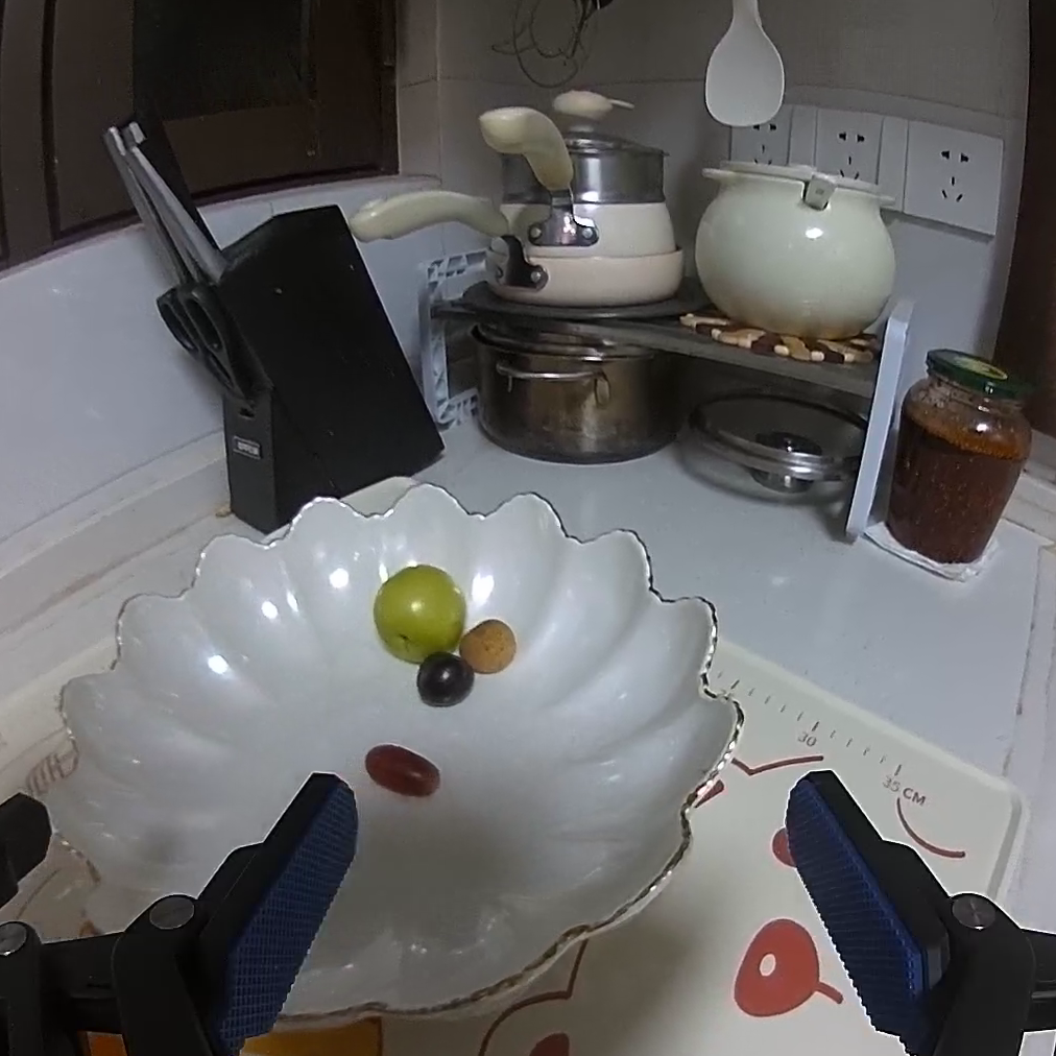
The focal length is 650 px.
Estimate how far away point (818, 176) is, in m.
0.34
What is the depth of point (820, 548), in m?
0.45
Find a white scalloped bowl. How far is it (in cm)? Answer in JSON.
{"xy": [575, 759], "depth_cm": 28.2}
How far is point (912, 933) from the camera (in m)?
0.07
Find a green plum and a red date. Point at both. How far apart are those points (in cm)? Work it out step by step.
Green plum: pixel (418, 603), depth ≈ 30.9 cm
Red date: pixel (396, 768), depth ≈ 25.9 cm
Difference in the image plane ≈ 7.0 cm
Depth difference = 30.9 - 25.9 = 5.0 cm
Total distance = √(difference in the image plane² + depth difference²) = √(7.0² + 5.0²) = 8.6 cm
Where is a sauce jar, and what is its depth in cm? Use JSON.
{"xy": [964, 433], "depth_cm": 36.9}
